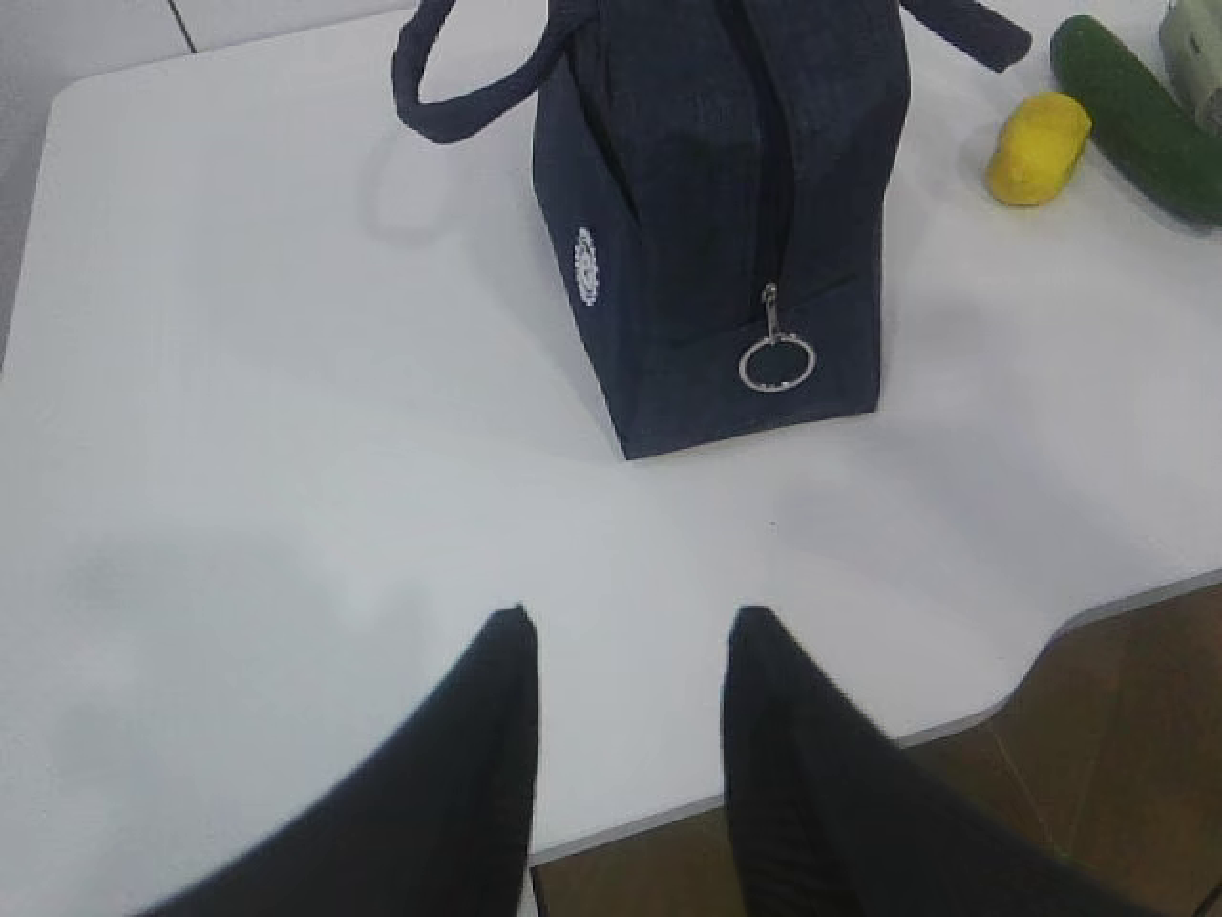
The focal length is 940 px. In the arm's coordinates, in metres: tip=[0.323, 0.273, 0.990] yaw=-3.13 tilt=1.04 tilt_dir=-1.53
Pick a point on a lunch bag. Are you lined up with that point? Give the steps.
Lunch bag: pixel (716, 182)
Spot straight below the gripper: below the picture
Offset right in the picture ≈ 0.025 m
Offset up in the picture ≈ 0.208 m
Picture right, in the arm's axes = (cos(yaw), sin(yaw)) = (cos(-3.13), sin(-3.13)) = (-1.000, -0.012)
Picture up, in the arm's axes = (-sin(yaw), cos(yaw)) = (0.012, -1.000)
Move = offset right × picture right + offset up × picture up = 0.025 × (-1.000, -0.012) + 0.208 × (0.012, -1.000) = (-0.023, -0.208) m
Target = tip + move = (0.323, 0.273) + (-0.023, -0.208) = (0.300, 0.065) m
Distance to move = √((-0.023)² + (-0.208)²) = 0.209 m
Lined up (within 0.02 m)? 0.209 ≥ 0.02, so no
